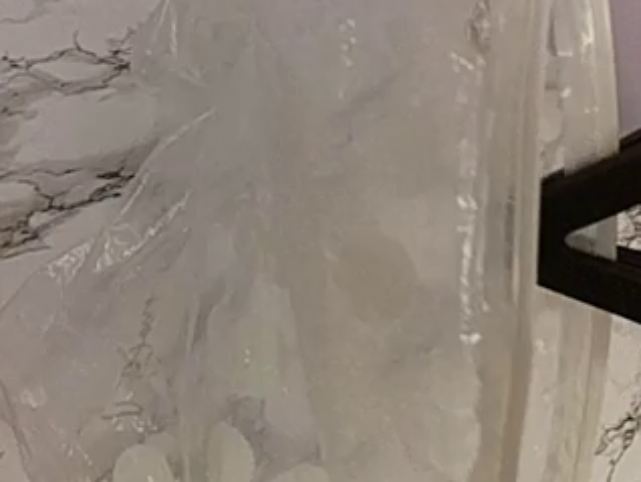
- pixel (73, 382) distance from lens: 33.3cm
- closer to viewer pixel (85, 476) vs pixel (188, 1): pixel (85, 476)
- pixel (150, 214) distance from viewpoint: 39.7cm
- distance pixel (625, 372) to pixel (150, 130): 36.4cm
